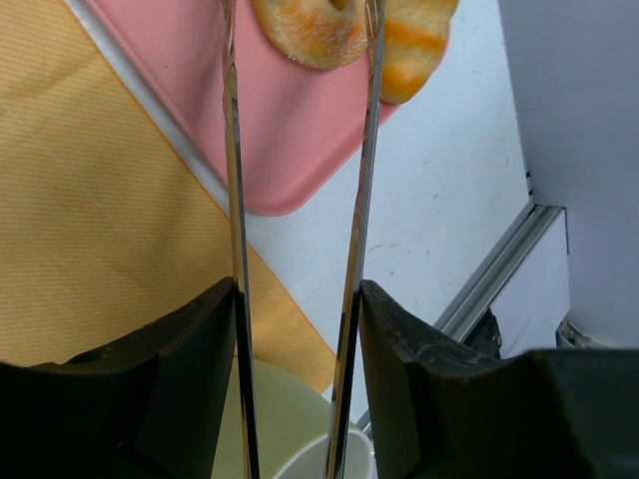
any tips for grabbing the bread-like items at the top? use a light, even squeeze so they don't get squashed or torn.
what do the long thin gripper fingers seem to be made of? they look like shiny metal.
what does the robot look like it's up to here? it seems to be reaching toward the ring-shaped pastry to pick it up or having just put it down.
Tell me how far into the scene the donut @ (x=310, y=29) sits, measured from the camera. Give it in centimeters. Number only. 20.7
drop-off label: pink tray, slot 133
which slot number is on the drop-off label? the label says slot 133.
